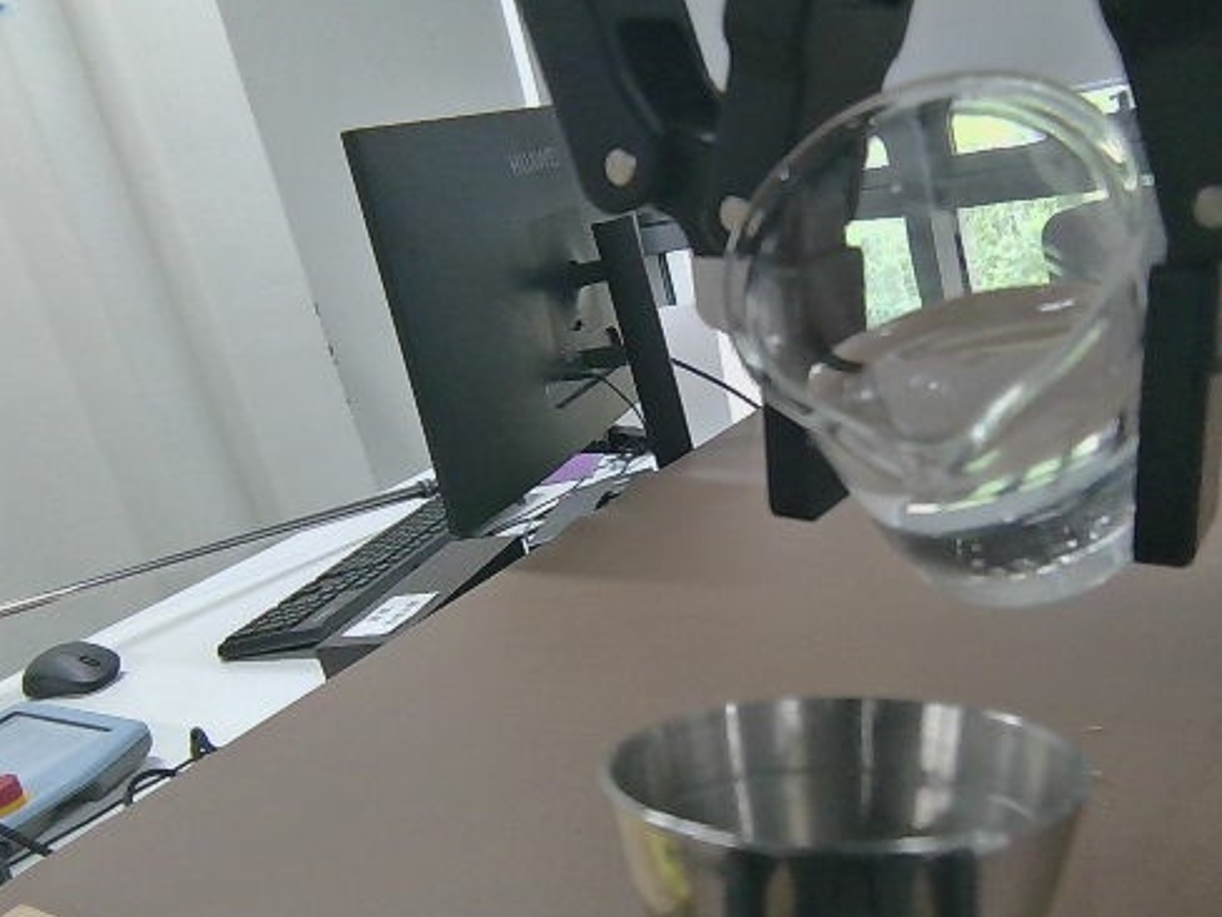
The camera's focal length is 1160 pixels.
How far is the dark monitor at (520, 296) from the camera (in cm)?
101.7
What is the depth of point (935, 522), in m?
0.16
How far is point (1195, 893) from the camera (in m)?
0.43
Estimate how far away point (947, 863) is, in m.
0.10
